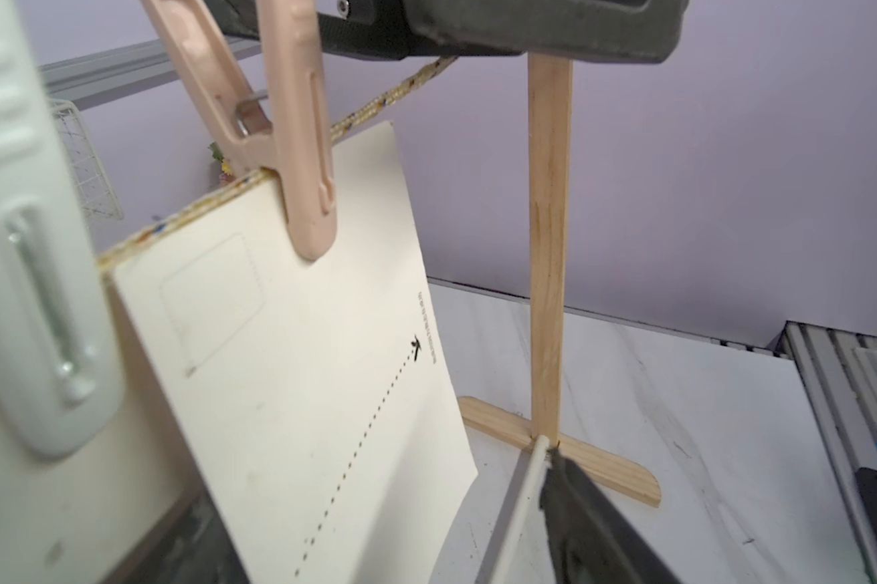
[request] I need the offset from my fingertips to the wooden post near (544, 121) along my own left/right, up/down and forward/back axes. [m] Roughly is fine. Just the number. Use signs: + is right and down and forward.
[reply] [+0.10, -0.01, +0.25]
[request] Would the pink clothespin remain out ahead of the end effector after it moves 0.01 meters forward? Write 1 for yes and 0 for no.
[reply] 1
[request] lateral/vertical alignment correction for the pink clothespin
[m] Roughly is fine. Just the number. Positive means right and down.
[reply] [-0.02, -0.06]
